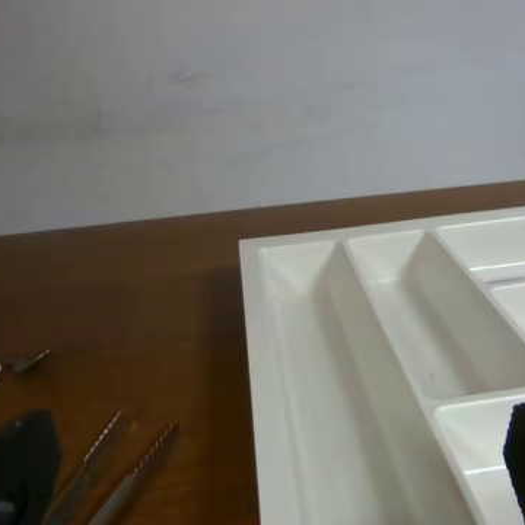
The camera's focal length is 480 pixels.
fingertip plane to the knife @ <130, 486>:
12.1 centimetres
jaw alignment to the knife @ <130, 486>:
Left: 9.2 centimetres, down: 16.8 centimetres
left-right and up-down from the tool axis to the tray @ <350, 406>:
Right: 4.4 centimetres, down: 15.7 centimetres
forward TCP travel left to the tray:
17.7 centimetres
